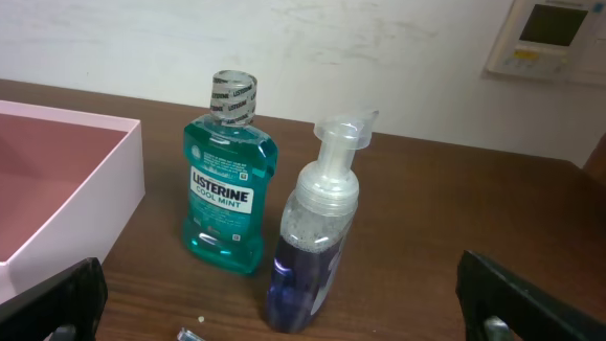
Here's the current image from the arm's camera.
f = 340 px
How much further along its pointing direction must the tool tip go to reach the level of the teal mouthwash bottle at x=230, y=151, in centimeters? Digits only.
15.1
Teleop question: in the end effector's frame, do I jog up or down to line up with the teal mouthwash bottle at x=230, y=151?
down
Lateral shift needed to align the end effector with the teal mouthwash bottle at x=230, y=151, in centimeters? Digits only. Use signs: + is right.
-2.8
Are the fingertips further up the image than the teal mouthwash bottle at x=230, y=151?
no
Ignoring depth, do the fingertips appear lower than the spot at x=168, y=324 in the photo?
no
